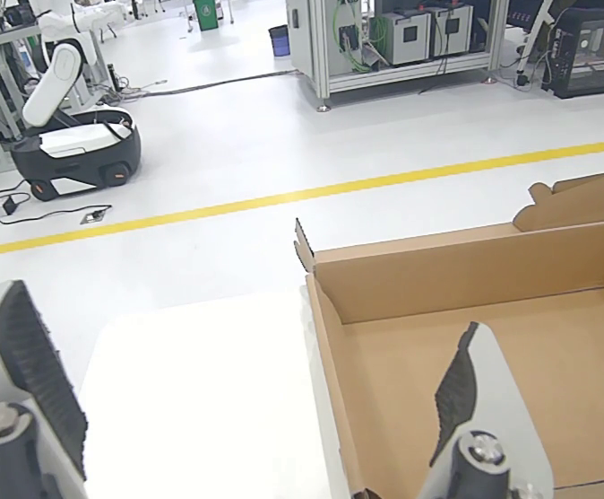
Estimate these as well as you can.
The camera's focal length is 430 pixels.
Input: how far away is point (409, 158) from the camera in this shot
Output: 232.4 centimetres
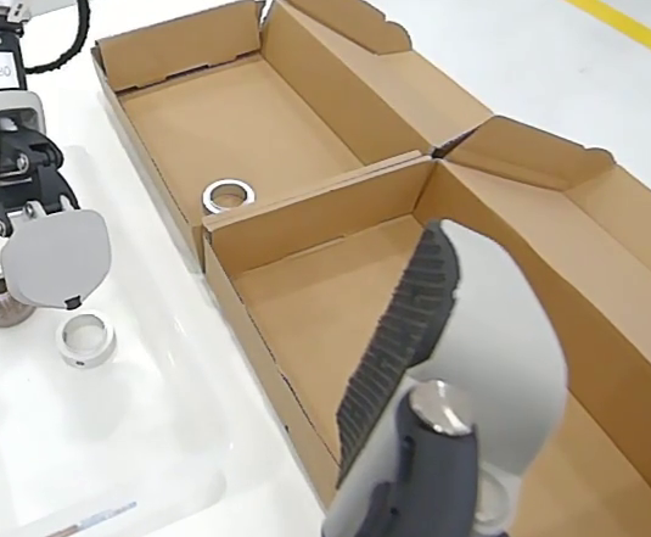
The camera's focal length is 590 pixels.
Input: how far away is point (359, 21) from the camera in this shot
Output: 81.0 centimetres
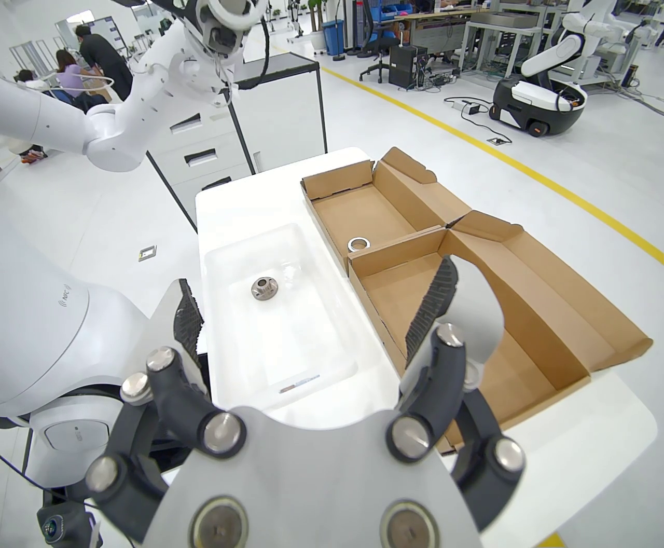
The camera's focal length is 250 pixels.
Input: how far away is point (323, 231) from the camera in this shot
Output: 57.1 centimetres
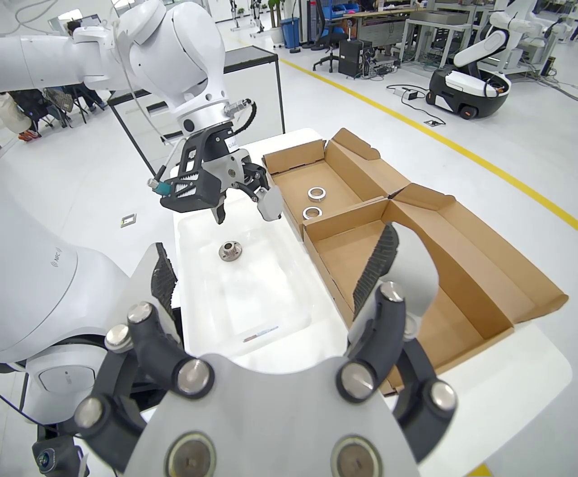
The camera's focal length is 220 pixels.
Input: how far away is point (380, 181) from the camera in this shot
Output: 56.1 centimetres
